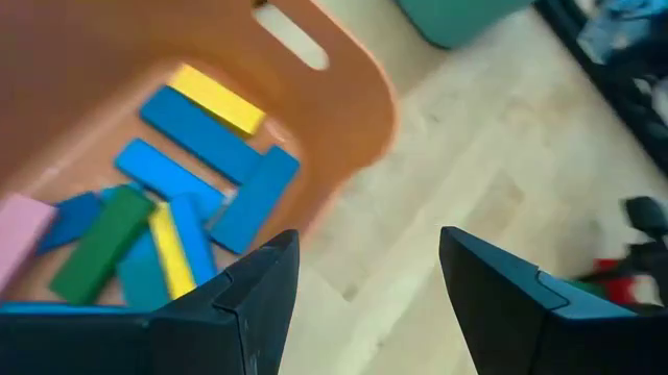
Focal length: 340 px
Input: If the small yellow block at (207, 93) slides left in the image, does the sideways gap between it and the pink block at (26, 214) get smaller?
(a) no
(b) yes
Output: b
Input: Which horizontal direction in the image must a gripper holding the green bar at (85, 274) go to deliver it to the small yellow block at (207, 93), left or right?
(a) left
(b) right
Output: b
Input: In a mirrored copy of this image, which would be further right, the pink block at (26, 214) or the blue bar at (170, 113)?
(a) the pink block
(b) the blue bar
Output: a
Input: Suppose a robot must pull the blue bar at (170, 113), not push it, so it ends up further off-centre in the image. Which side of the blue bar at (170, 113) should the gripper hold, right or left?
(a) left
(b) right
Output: a
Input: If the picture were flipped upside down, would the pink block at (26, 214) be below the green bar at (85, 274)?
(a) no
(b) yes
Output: b
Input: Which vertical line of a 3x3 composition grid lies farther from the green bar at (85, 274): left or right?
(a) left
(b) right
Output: b
